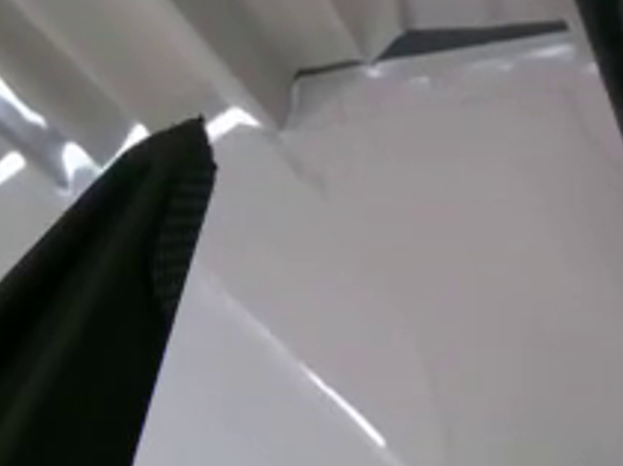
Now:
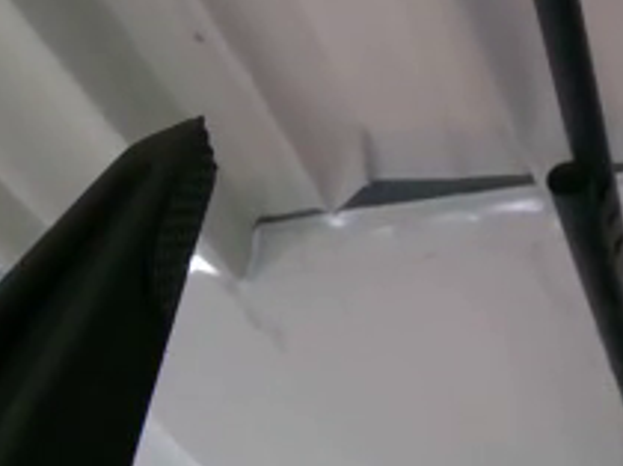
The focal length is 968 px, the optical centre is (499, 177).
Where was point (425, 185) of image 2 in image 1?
[460, 34]
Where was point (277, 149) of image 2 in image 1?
[313, 0]
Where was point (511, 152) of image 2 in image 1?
out of view
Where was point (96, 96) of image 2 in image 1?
out of view
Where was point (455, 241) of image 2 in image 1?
[490, 89]
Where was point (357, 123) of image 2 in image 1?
out of view
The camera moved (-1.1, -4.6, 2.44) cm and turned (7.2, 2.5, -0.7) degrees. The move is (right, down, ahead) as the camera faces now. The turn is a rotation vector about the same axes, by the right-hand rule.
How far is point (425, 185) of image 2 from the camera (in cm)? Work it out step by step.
In image 1: (460, 34)
Lens distortion: small
With the camera's turn undone = (460, 34) rotated by (-7.2, -2.5, 0.7) degrees = (419, 156)
Disparity in y = 156 - 185 = -29 px
Pixels from centre = 156 - 177 = -21 px
Depth = (focal length * move down - pixels from centre * move ahead) / disparity = (968 * (-4.6) - (-21) * 2.44) / (-29) = (-4452.8 - (-51.24)) / (-29) = -4401.56 / (-29) = 151.8 cm
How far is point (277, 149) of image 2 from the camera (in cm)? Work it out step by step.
In image 1: (313, 0)
Lens distortion: small
With the camera's turn undone = (313, 0) rotated by (-7.2, -2.5, 0.7) degrees = (273, 120)
Disparity in y = 120 - 149 = -29 px
Pixels from centre = 120 - 177 = -57 px
Depth = (focal length * move down - pixels from centre * move ahead) / disparity = (968 * (-4.6) - (-57) * 2.44) / (-29) = (-4452.8 - (-139.08)) / (-29) = -4313.72 / (-29) = 148.7 cm
